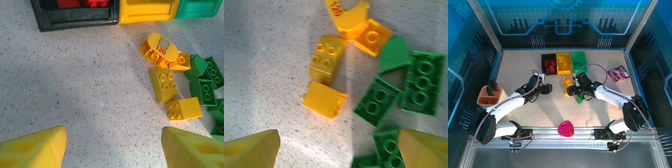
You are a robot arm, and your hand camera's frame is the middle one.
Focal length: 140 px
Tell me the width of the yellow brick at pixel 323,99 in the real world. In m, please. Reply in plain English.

The span of the yellow brick at pixel 323,99 from edge to edge is 0.031 metres.

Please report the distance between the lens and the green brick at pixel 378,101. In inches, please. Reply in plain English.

The depth of the green brick at pixel 378,101 is 5.9 inches.

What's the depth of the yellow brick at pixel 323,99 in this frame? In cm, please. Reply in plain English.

In this image, the depth of the yellow brick at pixel 323,99 is roughly 15.1 centimetres.

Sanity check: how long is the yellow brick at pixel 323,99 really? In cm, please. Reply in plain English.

A ruler laid along the yellow brick at pixel 323,99 would read about 4.7 centimetres.

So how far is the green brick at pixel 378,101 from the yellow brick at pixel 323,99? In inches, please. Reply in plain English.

The direct distance between the green brick at pixel 378,101 and the yellow brick at pixel 323,99 works out to 2.3 inches.

